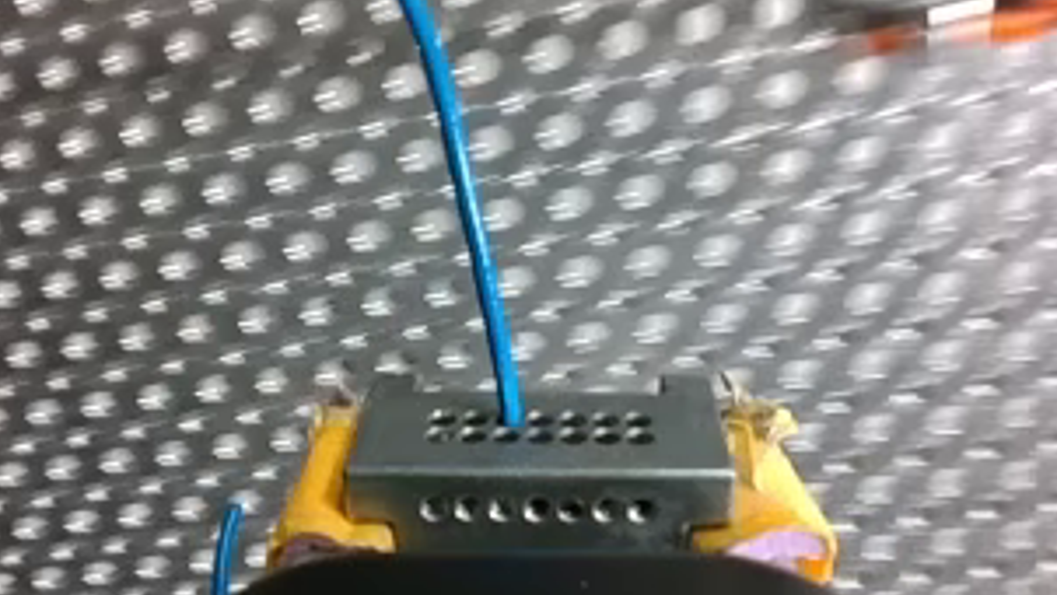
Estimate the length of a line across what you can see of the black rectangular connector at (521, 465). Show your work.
Real size ≈ 4.3 cm
Opposite edges: (347, 467), (729, 463)
Size in pixels = √((729 - 347)² + (467 - 463)²) = 382 px
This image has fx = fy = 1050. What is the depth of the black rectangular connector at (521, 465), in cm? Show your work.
Distance from the camera = focal length × real size / size in pixels = 1050 × 4.3 / 382 = 11.8 cm
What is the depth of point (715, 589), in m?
0.084
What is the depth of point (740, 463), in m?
0.129
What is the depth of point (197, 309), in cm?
32.5
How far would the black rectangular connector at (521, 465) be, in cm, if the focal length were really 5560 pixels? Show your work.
Distance from the camera = focal length × real size / size in pixels = 5560 × 4.3 / 382 = 62.6 cm
